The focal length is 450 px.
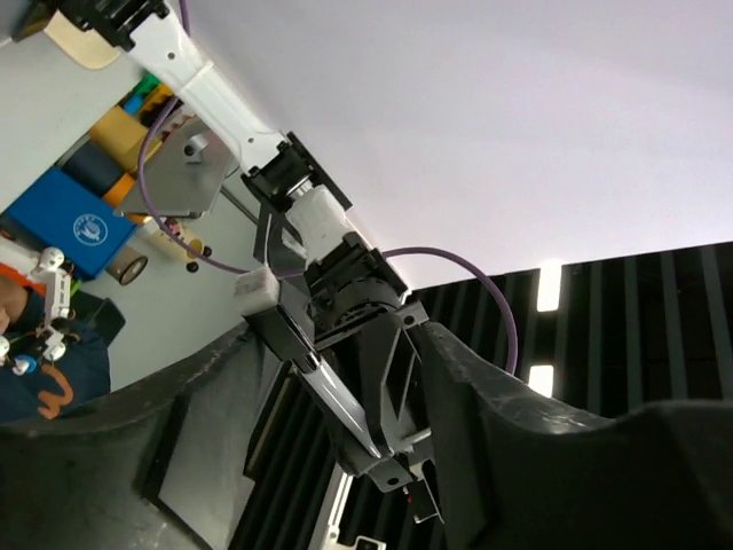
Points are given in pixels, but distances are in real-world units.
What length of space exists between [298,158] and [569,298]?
7.051 feet

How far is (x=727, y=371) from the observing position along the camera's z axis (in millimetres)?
1730

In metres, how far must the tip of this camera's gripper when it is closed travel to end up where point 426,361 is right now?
0.030

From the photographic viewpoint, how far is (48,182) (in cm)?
215.9

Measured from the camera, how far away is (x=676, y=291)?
2.036m

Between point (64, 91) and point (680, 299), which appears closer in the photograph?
point (680, 299)

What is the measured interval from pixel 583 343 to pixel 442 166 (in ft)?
5.818

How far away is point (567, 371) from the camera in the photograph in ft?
7.019

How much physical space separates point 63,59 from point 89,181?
592 millimetres

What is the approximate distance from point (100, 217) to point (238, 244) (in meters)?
1.082

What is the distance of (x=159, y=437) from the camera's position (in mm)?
74

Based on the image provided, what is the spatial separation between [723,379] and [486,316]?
3.710 feet

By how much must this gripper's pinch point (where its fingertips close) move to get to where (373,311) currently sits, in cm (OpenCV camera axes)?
(1.4, 0.1, 9.8)

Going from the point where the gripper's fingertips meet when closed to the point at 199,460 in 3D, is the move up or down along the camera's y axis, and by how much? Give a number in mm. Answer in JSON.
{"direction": "down", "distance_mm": 20}

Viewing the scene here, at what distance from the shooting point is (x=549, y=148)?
0.722m

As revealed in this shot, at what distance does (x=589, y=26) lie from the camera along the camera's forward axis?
56.9cm

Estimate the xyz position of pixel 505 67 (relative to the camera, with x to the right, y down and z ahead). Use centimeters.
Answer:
(21.1, -30.4, 63.9)

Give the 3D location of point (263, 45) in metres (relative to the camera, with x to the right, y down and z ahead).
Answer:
(-0.152, -0.378, 0.722)

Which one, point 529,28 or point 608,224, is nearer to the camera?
point 529,28

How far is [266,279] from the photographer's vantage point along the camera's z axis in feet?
0.444

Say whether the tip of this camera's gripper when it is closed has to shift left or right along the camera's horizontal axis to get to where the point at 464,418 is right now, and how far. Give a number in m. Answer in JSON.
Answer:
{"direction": "right", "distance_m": 0.026}

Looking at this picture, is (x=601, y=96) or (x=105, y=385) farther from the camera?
(x=105, y=385)

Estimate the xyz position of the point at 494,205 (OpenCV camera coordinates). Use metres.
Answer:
(0.259, -0.140, 0.854)

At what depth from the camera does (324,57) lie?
0.710m

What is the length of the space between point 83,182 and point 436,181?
2.192 metres

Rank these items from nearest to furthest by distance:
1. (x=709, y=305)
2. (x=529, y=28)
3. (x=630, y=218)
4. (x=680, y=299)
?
(x=529, y=28) → (x=630, y=218) → (x=709, y=305) → (x=680, y=299)

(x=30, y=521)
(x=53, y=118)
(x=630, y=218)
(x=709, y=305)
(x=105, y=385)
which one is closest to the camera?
(x=30, y=521)
